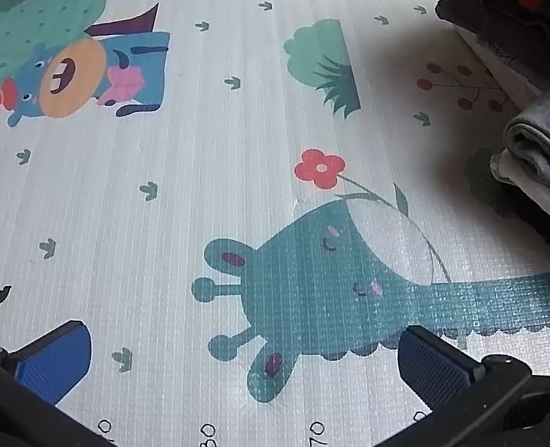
Q1. What distance is there between pixel column 138, row 238 and pixel column 291, row 434? Give it in centimetres. Tell me briefly.
A1. About 25.4 cm, straight-line.

Q2. What distance is there between pixel column 252, row 148 and pixel column 206, row 20? Give it in centimetres. Tell me briefly.
A2. About 26.5 cm, straight-line.

Q3. What distance is there between pixel column 367, row 285 and pixel column 489, row 327? Give it in centimetres. Tell me briefly.
A3. About 14.1 cm, straight-line.

Q4. Can you tell how far pixel column 367, row 285 is from the camera? Give it in centimetres. Tell me briefly.
A4. Estimated at 46.8 cm.

Q5. whether pixel column 489, row 327 is farther from the viewer than pixel column 206, row 20
A5. No.

